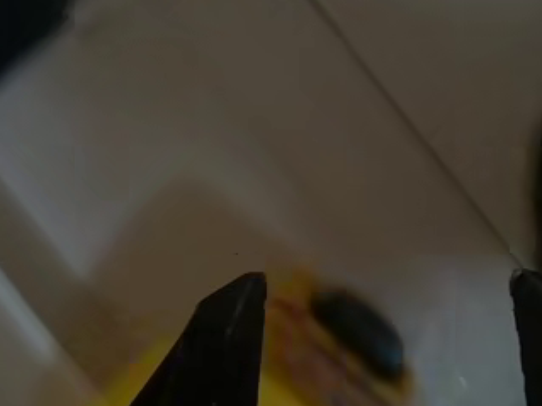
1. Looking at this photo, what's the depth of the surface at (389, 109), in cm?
Close to 59.2 cm.
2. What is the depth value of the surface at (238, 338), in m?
Depth: 0.093 m.
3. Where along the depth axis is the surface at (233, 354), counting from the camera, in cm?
Approximately 8.9 cm.
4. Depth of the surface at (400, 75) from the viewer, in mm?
The surface at (400, 75) sits about 586 mm away.
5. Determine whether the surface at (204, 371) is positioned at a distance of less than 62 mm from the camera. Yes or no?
No.
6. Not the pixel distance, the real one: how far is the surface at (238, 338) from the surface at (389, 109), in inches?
~20.5 in
